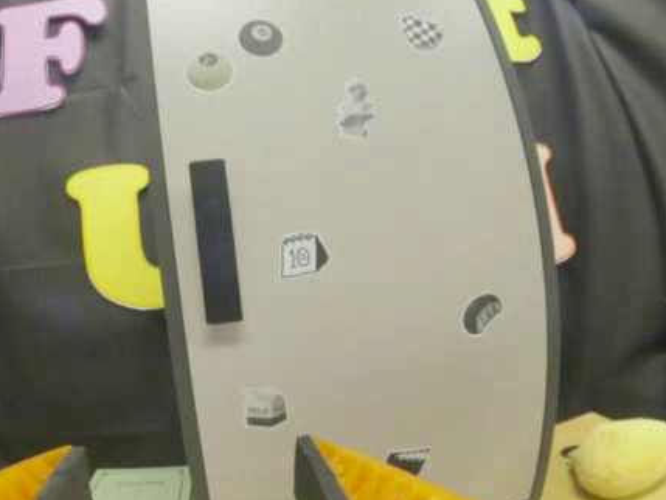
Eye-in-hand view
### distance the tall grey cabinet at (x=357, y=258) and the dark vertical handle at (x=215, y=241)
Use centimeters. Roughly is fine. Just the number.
14

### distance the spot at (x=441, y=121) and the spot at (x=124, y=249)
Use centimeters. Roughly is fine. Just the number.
67

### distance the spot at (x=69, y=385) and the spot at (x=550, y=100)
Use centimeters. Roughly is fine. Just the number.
146

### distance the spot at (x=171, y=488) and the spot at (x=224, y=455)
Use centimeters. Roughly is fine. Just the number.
36

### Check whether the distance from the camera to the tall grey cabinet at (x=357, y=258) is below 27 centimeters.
No.

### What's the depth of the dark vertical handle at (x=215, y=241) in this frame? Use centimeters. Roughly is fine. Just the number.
45

